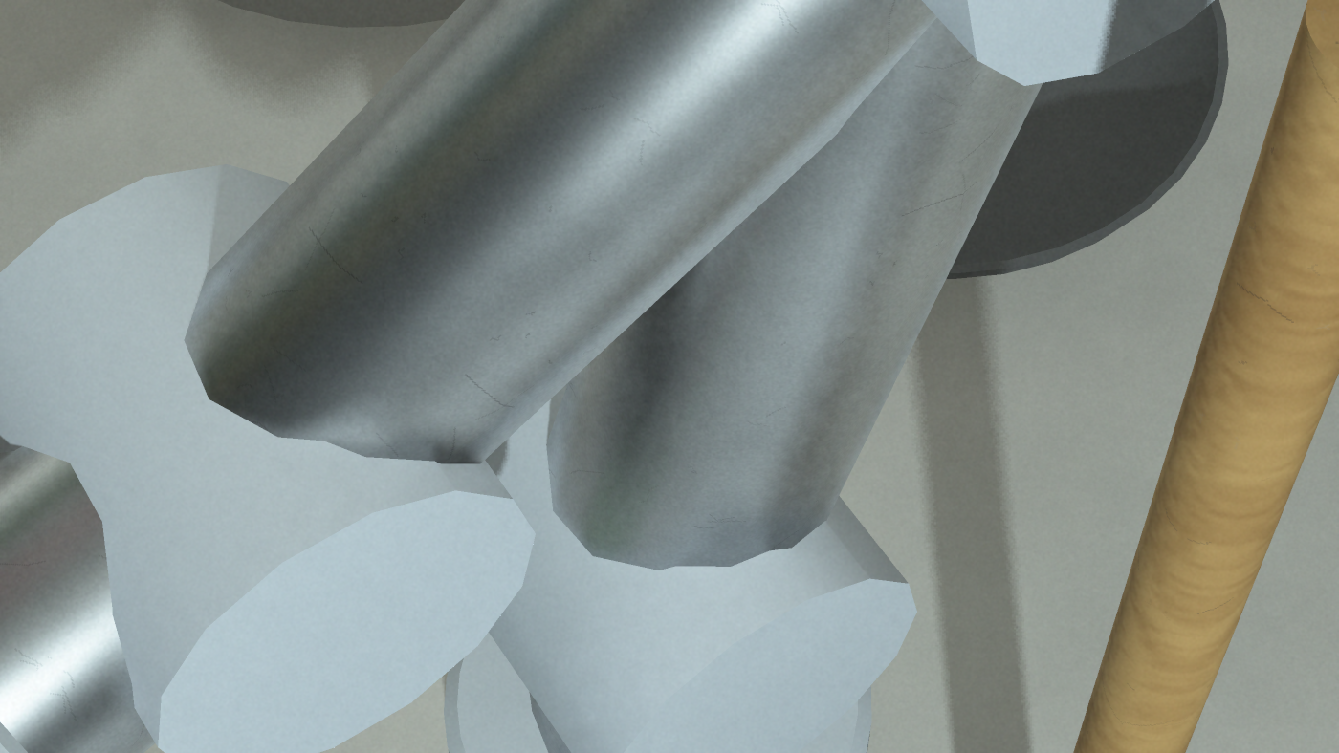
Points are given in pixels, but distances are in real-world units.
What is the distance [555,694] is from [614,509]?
5.3 cm

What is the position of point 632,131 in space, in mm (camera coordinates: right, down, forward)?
(-7, -45, 469)

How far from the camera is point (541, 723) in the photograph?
2.261ft

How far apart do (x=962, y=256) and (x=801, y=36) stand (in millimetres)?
355

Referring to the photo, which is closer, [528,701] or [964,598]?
[528,701]

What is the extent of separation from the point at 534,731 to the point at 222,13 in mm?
307

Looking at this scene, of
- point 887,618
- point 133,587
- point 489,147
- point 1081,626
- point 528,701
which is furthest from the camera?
point 1081,626

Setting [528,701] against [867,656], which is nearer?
[867,656]

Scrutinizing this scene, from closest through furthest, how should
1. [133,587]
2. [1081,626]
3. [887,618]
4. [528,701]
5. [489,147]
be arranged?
[489,147]
[133,587]
[887,618]
[528,701]
[1081,626]

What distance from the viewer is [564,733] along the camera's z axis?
1.993ft

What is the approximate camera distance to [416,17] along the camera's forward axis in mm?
854

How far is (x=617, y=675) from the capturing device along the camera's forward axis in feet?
1.922

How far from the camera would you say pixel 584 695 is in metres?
0.593

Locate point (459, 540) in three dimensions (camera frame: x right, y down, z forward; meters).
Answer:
(-0.044, 0.034, 0.533)

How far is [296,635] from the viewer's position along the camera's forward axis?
52.3 centimetres

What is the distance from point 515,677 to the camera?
0.710m

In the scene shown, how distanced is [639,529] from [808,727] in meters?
0.094

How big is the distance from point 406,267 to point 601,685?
0.138m

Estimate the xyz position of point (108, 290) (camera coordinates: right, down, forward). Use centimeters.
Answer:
(-11.6, -1.8, 53.1)

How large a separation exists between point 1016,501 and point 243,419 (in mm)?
326

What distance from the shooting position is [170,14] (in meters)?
0.880

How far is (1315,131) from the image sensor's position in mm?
331

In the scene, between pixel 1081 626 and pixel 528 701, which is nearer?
pixel 528 701
